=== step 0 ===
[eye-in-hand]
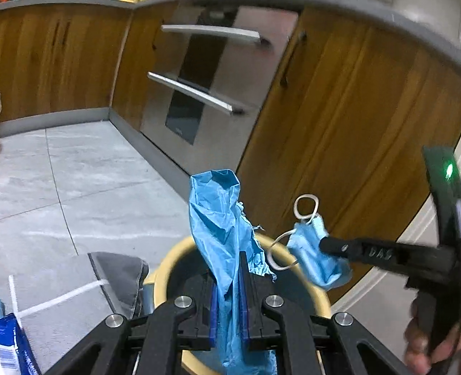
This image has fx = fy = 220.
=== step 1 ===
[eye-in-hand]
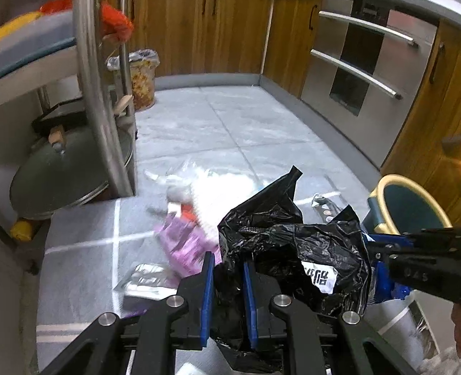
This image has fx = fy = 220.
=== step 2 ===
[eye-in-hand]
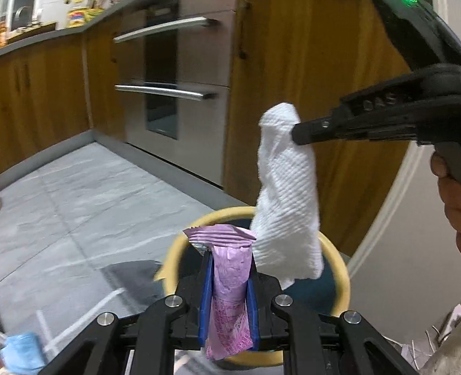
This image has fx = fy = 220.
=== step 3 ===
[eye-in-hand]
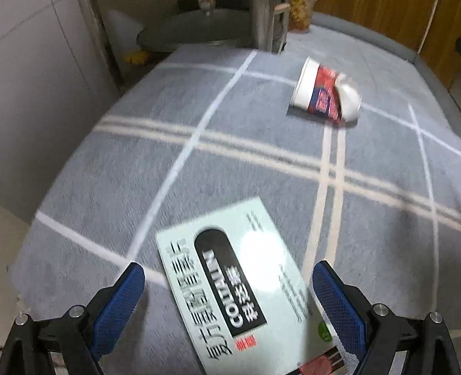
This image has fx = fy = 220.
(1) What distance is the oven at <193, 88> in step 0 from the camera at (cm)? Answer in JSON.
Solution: {"estimate_cm": 67.1}
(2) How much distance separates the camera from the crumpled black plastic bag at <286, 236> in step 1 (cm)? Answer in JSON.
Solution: {"estimate_cm": 10.2}
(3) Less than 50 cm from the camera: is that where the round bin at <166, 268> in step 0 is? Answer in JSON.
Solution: {"estimate": true}
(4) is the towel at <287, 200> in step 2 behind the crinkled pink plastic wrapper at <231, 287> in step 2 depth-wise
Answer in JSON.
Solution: {"estimate": true}
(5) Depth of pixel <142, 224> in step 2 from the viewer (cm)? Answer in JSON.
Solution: {"estimate_cm": 68.3}
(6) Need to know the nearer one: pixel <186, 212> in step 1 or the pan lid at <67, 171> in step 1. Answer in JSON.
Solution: {"estimate": "pixel <186, 212> in step 1"}
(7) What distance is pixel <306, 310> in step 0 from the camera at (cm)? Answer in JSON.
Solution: {"estimate_cm": 29.9}
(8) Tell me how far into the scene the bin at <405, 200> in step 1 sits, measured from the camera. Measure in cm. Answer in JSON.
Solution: {"estimate_cm": 41.1}
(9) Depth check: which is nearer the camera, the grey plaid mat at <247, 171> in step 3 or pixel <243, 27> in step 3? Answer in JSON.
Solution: {"estimate": "grey plaid mat at <247, 171> in step 3"}
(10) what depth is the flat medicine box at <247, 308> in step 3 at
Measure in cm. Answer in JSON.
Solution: {"estimate_cm": 10.1}
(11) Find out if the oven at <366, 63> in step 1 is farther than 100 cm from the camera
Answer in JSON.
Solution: {"estimate": false}
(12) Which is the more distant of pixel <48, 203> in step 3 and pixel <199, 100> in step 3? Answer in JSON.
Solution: {"estimate": "pixel <199, 100> in step 3"}
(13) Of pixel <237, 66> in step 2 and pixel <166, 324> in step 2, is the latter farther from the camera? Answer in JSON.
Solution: {"estimate": false}
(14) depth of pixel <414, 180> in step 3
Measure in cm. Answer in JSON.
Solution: {"estimate_cm": 16.6}
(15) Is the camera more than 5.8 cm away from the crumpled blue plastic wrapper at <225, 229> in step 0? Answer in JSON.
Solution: {"estimate": true}
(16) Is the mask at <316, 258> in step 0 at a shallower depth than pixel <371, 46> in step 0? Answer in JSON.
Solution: {"estimate": true}
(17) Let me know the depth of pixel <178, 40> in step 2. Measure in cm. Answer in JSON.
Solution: {"estimate_cm": 53.6}
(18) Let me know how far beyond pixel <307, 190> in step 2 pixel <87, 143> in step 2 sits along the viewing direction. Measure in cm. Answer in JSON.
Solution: {"estimate_cm": 102.3}
